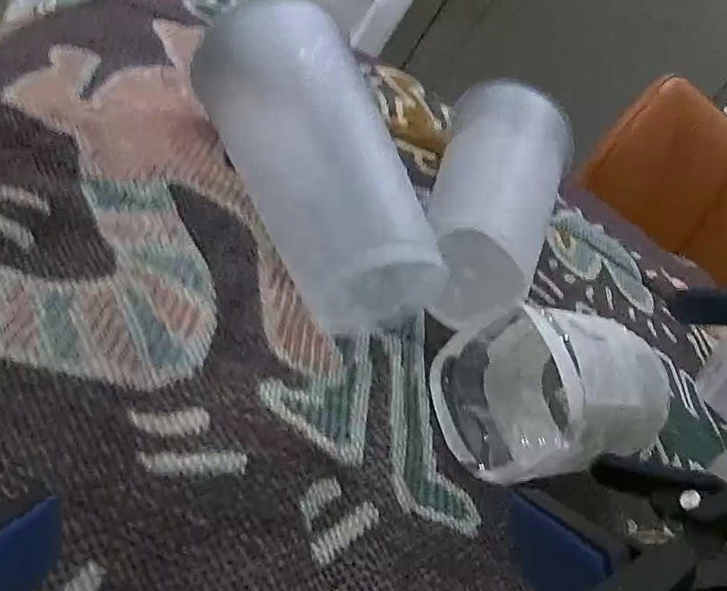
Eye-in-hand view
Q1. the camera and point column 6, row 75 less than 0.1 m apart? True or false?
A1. false

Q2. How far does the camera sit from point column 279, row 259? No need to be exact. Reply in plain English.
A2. It's 0.29 m away.

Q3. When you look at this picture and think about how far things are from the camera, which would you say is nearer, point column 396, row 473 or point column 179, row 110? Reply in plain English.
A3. Point column 396, row 473 is closest.

